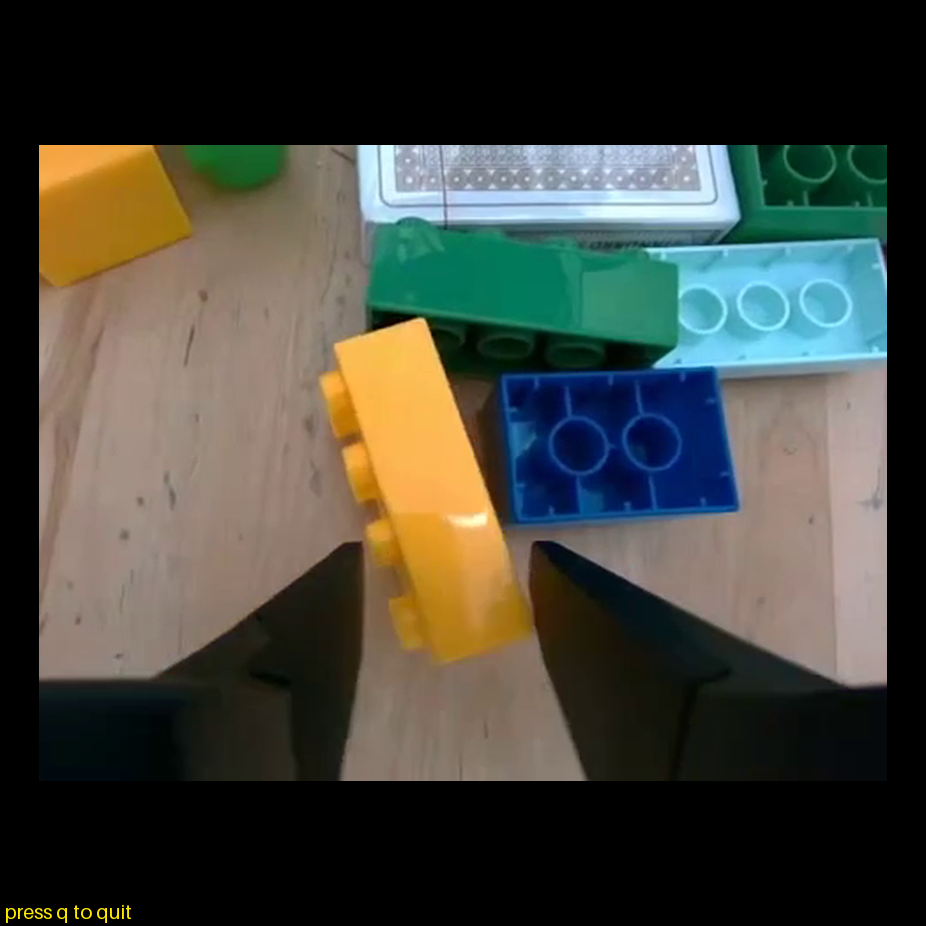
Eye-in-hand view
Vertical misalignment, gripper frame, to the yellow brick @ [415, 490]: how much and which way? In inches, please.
0.6 up
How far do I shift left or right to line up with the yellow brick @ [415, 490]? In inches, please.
0.2 left
